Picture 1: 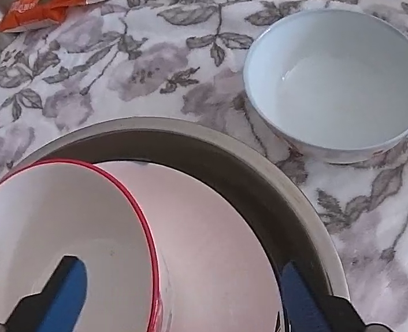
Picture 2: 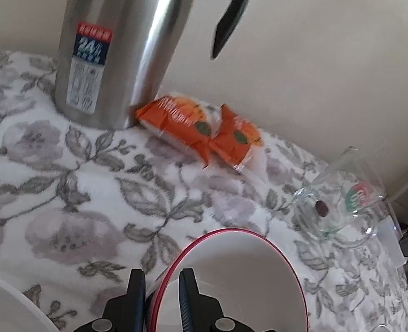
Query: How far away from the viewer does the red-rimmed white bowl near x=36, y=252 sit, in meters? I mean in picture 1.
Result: approximately 0.173 meters
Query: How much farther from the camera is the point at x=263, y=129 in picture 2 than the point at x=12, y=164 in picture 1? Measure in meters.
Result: 0.179 meters
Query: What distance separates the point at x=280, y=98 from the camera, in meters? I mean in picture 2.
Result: approximately 0.436 meters
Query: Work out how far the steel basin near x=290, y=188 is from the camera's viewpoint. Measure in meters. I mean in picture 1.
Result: approximately 0.157 meters
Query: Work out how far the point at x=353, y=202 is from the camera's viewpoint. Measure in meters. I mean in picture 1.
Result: approximately 0.206 meters
